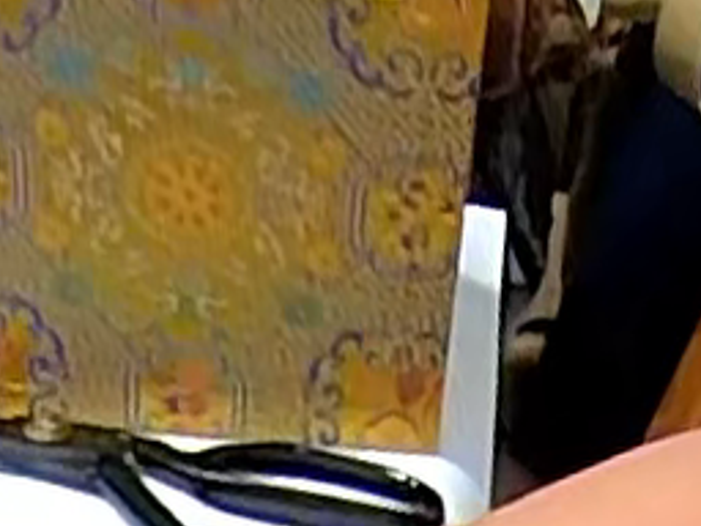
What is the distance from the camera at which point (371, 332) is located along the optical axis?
0.59m

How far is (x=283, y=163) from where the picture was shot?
57.1 cm

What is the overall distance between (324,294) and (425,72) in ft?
0.28

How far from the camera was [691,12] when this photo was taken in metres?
1.05

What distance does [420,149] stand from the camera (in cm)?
56.6

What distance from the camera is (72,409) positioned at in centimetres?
60.3

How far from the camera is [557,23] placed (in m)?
1.02

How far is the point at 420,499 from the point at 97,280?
0.13 meters

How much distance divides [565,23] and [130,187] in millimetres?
502

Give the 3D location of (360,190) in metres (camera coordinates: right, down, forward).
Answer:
(0.003, -0.023, 0.565)

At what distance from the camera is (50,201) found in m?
0.58

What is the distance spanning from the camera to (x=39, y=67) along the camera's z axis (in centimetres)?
56.2

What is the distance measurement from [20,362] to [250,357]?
78mm

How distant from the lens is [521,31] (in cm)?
97.5

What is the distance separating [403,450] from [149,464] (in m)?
0.09

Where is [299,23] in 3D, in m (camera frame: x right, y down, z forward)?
(-0.016, -0.074, 0.545)

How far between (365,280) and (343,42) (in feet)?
0.28

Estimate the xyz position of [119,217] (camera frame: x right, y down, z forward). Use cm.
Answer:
(-7.6, -1.5, 58.1)
